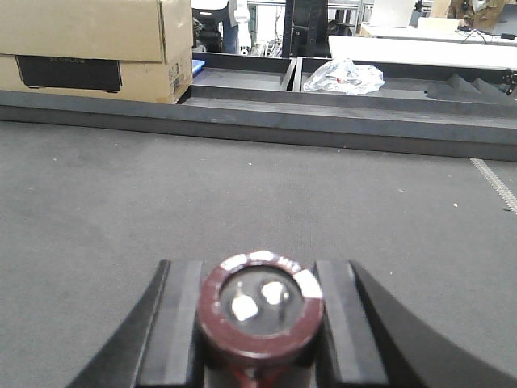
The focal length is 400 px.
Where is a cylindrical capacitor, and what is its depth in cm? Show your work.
Location: (261, 305)
Edge pixels: (198, 319), (321, 319)
Apparent span = 321 - 198 = 123 px
Physical span ≈ 2.6 cm
Depth = focal length × physical span / apparent span = 400 × 2.6 / 123 = 8.5 cm
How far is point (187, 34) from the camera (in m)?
1.063
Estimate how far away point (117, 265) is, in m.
0.556
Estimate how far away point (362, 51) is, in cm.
209.2
